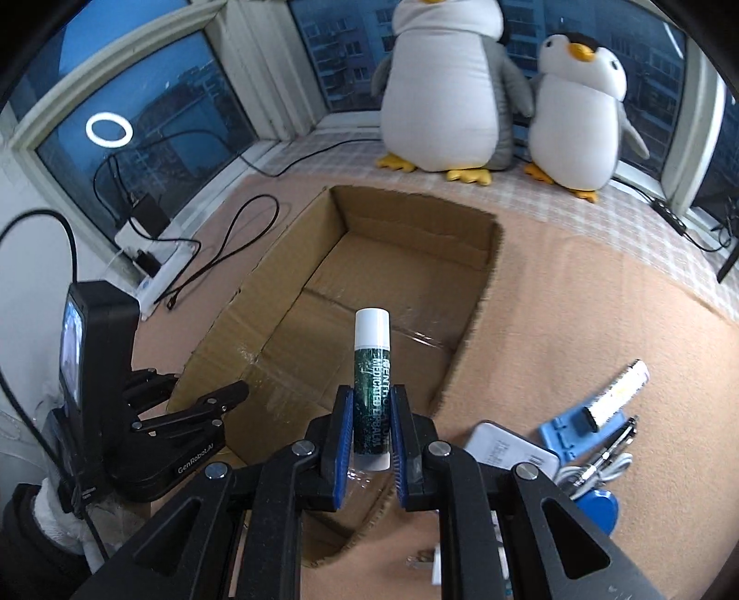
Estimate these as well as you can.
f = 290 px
Is the green-labelled glue stick at (370, 321) wider than 3 centimetres in width? Answer yes or no. No
Going from the green-labelled glue stick at (370, 321) to the box at (416, 257), what are the camera-frame left/right, up/down and forward/back distances? Right: 4.3 centimetres / up: 6.0 centimetres / forward: 13.3 centimetres
